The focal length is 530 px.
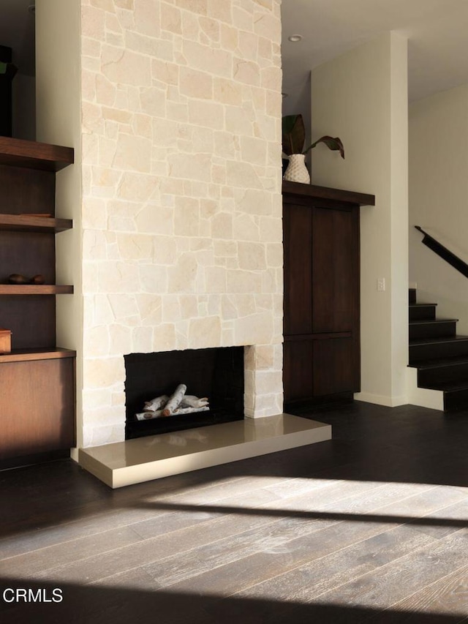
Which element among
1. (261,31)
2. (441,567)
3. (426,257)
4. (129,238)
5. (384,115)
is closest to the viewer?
(441,567)

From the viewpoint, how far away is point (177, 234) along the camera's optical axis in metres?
3.65

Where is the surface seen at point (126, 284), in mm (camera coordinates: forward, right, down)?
(3445, -699, -175)

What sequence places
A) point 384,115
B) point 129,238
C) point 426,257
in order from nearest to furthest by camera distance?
point 129,238 → point 384,115 → point 426,257

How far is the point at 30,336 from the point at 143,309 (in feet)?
2.59

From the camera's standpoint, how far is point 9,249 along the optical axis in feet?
11.4

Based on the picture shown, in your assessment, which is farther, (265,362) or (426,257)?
(426,257)

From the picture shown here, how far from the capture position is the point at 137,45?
11.4 ft

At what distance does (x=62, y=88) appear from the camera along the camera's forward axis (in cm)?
354

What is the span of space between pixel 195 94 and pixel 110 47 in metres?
0.64

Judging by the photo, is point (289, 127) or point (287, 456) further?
point (289, 127)

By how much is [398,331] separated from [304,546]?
3.16 metres

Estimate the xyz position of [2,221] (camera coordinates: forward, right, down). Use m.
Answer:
(3.10, -1.35, -0.53)

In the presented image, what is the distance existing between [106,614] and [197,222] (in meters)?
2.58

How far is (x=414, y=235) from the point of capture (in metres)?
6.68

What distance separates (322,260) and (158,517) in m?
3.13

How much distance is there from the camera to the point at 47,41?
3.75 meters

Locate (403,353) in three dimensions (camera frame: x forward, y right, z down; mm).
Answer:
(5047, 1607, 396)

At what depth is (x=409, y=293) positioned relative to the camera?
6.60 m

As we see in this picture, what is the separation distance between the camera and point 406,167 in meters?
5.06

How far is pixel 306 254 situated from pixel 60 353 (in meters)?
2.48

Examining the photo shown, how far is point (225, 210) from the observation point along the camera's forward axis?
3.88 m
